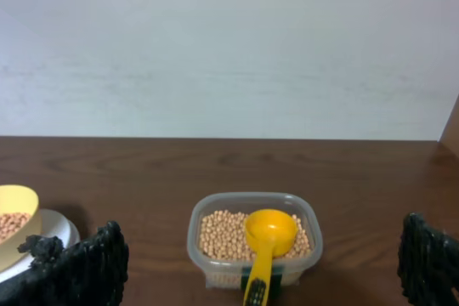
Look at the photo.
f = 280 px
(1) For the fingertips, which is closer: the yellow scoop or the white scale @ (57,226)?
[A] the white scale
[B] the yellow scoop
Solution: [B] the yellow scoop
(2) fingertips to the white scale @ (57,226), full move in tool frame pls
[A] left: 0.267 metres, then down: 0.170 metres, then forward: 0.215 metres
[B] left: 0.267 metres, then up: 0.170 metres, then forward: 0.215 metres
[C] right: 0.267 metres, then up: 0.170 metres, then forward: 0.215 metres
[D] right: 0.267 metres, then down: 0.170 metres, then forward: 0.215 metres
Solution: [A] left: 0.267 metres, then down: 0.170 metres, then forward: 0.215 metres
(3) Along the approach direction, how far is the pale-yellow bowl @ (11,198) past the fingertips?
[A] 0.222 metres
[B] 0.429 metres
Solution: [A] 0.222 metres
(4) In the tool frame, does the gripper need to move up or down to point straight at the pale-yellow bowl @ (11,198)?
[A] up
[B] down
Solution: [B] down
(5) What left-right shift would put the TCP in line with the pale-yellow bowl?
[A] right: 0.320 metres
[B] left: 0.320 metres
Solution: [B] left: 0.320 metres
